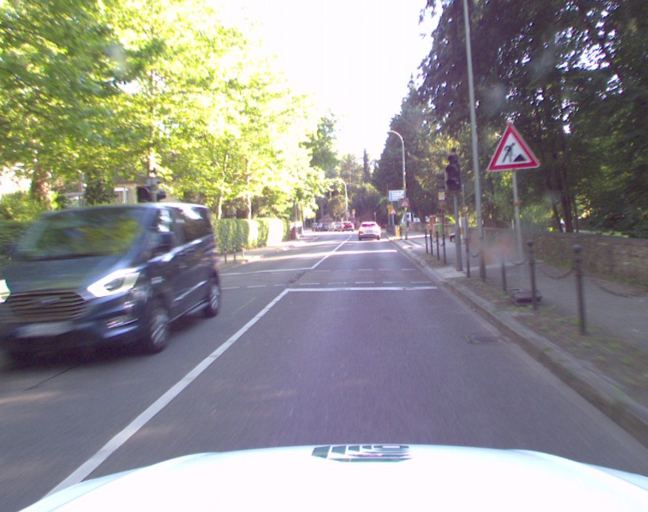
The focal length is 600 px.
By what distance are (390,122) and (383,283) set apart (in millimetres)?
61514

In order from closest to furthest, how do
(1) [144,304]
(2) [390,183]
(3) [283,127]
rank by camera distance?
(1) [144,304] → (3) [283,127] → (2) [390,183]

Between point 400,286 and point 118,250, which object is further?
point 400,286

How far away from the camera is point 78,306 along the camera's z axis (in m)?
7.44

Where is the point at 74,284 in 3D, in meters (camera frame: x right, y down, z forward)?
(-3.00, 0.32, 7.43)

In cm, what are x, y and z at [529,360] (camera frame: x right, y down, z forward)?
(231, 114, 660)

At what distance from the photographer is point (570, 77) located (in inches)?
480

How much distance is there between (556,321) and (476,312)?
2.15m

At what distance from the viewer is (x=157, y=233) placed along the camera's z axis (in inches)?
330

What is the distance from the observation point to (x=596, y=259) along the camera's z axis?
1270cm

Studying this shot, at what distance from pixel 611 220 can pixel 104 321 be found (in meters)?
14.8

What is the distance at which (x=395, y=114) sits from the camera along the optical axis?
7458 cm

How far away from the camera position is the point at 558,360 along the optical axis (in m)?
6.05

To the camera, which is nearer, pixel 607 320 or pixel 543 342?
pixel 543 342

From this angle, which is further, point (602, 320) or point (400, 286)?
point (400, 286)

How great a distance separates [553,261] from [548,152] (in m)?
13.0

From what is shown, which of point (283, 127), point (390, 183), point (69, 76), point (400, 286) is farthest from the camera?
point (390, 183)

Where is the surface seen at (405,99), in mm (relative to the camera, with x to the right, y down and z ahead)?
(2429, -4495, 16980)

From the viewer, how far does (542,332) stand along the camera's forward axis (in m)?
7.42

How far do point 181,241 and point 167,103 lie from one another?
20343 mm

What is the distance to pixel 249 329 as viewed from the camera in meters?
9.06

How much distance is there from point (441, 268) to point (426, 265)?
1.69 metres

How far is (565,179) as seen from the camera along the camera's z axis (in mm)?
21731
